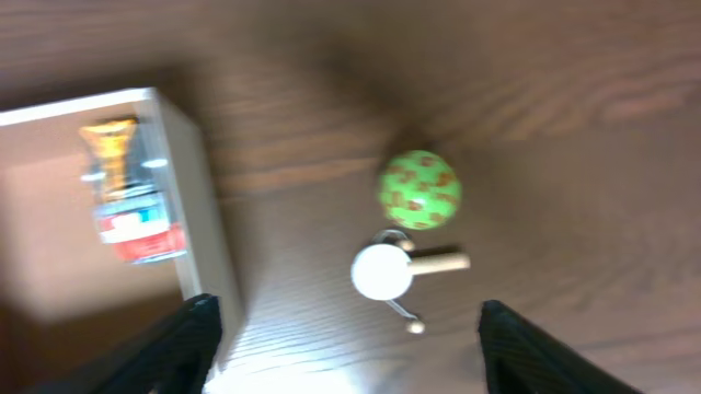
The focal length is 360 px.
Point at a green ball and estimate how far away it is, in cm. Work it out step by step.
Position in the image: (420, 188)
Endpoints: (378, 189), (461, 189)
Span in the image = 461 − 378 = 83 px
Physical span ≈ 6.7 cm
Distance = focal length × physical span / span in the image = 360 × 6.7 / 83 = 29.1 cm
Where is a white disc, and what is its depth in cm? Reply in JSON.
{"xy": [381, 271], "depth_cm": 32.6}
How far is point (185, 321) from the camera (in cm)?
8.0
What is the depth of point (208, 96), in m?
0.322
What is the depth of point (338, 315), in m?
0.323
